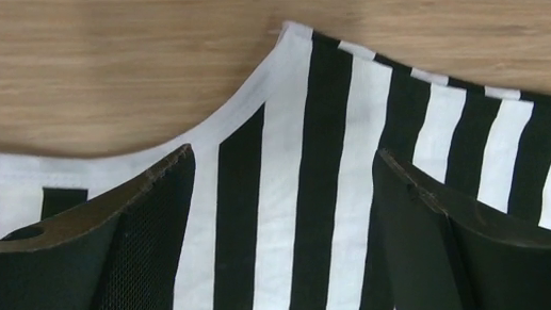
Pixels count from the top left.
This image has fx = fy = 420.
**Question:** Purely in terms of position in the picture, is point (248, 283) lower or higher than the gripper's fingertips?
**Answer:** lower

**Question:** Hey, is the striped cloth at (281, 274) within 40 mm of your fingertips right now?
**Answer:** nope

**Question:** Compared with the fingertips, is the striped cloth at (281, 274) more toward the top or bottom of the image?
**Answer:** bottom

